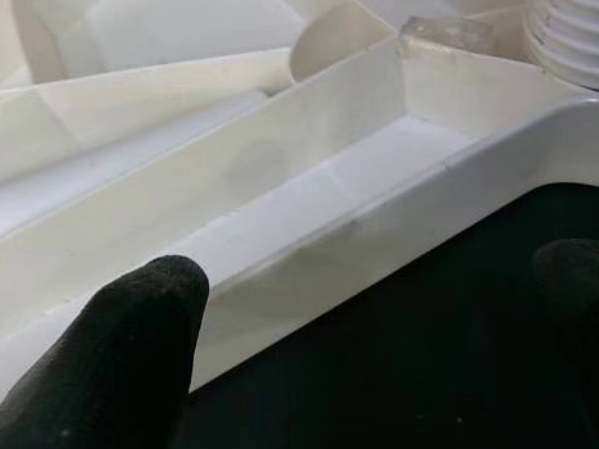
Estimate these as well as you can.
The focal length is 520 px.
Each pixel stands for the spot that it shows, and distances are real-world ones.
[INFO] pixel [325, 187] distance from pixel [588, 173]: 8.8 cm.
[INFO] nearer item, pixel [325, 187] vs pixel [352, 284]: Pixel [352, 284].
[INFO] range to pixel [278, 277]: 13.2 cm.
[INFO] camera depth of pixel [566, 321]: 8.5 cm.
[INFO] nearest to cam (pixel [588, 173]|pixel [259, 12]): Pixel [588, 173].
